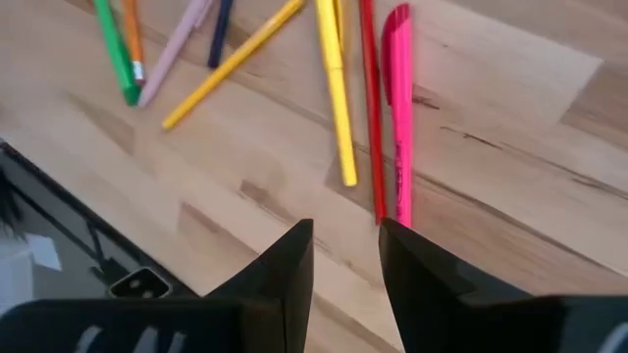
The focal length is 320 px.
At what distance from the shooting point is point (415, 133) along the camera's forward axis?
192 millimetres

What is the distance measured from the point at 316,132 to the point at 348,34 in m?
0.065

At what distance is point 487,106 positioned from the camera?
173 millimetres

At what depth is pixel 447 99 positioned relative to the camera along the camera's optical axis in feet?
0.591

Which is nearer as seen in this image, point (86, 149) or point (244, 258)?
point (244, 258)

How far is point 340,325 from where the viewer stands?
256mm

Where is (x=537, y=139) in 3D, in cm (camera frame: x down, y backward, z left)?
(-2.0, -16.7, -11.5)

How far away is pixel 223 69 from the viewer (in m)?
0.233

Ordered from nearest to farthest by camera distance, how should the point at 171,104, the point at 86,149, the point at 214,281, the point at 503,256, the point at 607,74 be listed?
the point at 607,74 < the point at 503,256 < the point at 171,104 < the point at 214,281 < the point at 86,149

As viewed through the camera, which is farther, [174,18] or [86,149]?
[86,149]

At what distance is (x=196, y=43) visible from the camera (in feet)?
0.793

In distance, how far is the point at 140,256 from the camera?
1.140 feet

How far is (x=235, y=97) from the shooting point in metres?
0.239

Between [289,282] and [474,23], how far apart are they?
0.552 feet

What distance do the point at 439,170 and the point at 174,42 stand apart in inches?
8.60

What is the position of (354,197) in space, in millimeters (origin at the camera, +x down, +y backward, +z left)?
(14, -221, -24)

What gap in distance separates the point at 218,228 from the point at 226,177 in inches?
2.04
